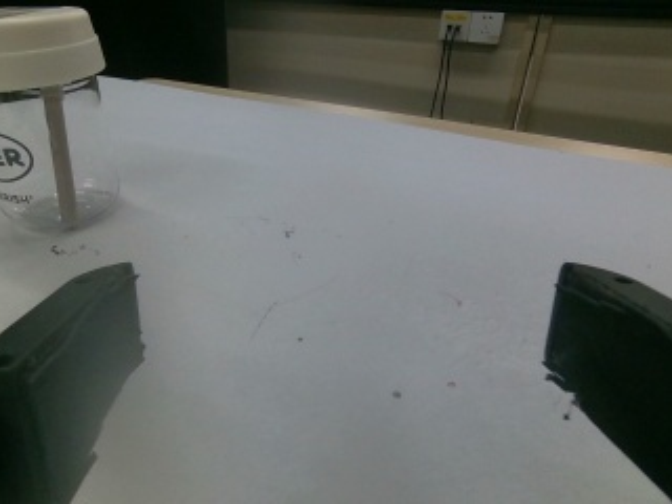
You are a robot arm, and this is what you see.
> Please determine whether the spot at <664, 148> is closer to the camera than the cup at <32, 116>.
nope
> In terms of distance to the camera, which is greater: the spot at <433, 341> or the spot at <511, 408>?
spot at <433, 341>
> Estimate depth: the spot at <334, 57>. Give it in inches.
61
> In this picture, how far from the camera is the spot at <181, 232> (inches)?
10
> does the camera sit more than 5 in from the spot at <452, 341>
yep
